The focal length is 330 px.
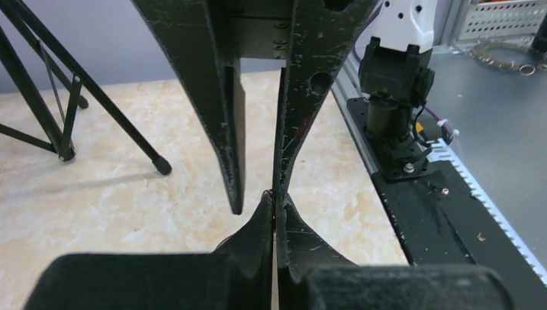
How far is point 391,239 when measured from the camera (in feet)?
1.222

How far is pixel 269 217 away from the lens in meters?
0.114

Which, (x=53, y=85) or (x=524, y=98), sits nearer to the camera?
(x=53, y=85)

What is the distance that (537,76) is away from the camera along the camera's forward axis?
0.620 meters

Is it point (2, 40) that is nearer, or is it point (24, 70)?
point (2, 40)

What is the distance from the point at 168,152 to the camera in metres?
0.503

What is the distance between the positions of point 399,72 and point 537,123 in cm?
29.9

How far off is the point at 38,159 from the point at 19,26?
22.2cm

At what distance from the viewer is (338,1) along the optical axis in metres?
0.083

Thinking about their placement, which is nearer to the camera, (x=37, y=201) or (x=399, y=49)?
(x=399, y=49)

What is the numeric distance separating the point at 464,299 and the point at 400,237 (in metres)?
0.375

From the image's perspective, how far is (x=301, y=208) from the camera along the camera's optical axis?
1.349 ft

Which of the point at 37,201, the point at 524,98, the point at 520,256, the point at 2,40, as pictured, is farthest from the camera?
the point at 524,98

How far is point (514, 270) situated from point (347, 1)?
0.371 m

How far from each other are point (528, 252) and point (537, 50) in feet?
1.826

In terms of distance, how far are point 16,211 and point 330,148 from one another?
0.434 metres

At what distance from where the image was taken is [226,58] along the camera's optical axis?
0.119 meters

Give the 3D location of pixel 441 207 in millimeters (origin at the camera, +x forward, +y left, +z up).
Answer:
(395, -204, -64)

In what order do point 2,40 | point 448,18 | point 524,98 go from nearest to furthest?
point 2,40 < point 524,98 < point 448,18

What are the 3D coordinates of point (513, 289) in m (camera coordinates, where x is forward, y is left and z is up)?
(0.316, -0.235, -0.131)

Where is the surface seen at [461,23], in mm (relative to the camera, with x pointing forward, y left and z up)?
(710, -409, 287)

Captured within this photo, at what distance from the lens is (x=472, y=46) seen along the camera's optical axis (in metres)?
0.718

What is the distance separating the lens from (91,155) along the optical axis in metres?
0.506
